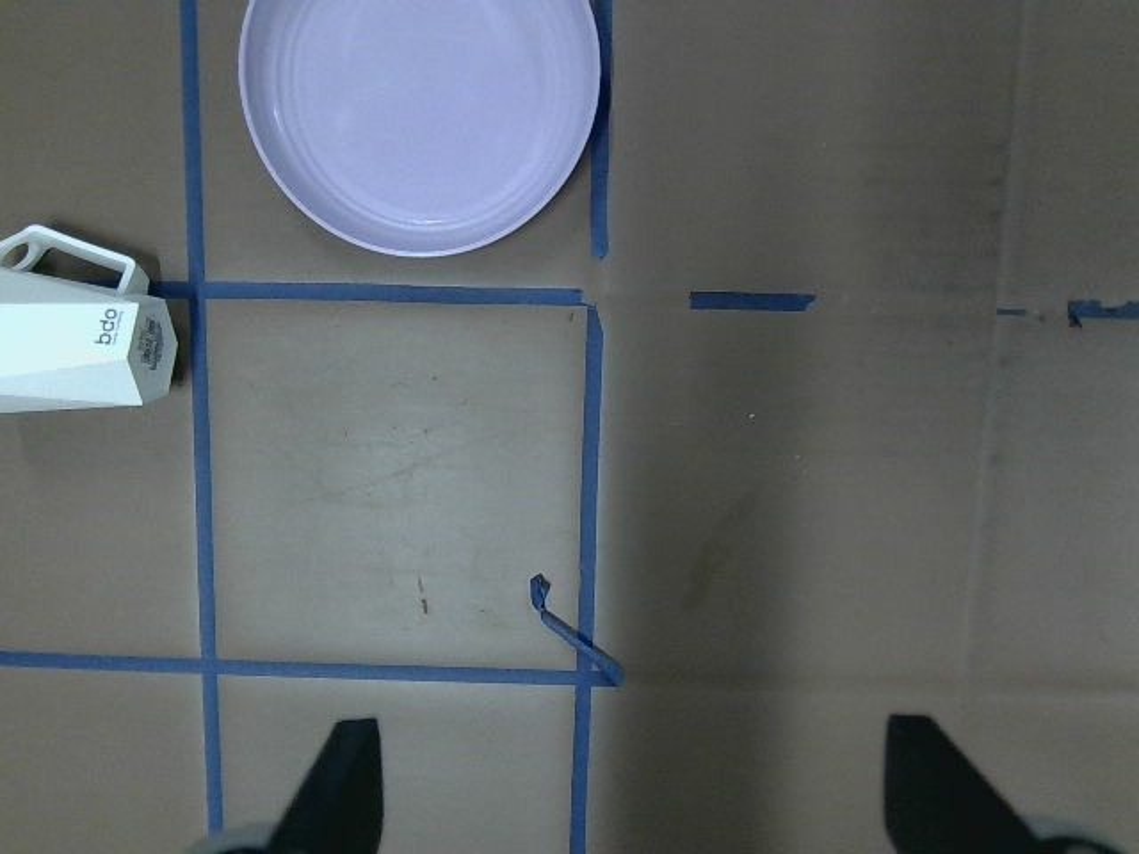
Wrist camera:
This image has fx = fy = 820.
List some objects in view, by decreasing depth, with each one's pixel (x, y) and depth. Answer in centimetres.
1. blue tape: [581, 765], 53.5 cm
2. blue tape: [8, 659], 53.2 cm
3. blue tape: [209, 678], 53.2 cm
4. blue tape: [226, 668], 53.1 cm
5. blue tape: [613, 673], 52.6 cm
6. blue tape: [593, 374], 50.0 cm
7. blue tape: [198, 306], 49.9 cm
8. blue tape: [161, 289], 49.8 cm
9. blue tape: [737, 301], 49.2 cm
10. blue tape: [1088, 308], 48.9 cm
11. blue tape: [193, 162], 48.8 cm
12. blue tape: [600, 134], 47.9 cm
13. light purple plate: [397, 127], 47.6 cm
14. white plastic pitcher: [64, 346], 43.9 cm

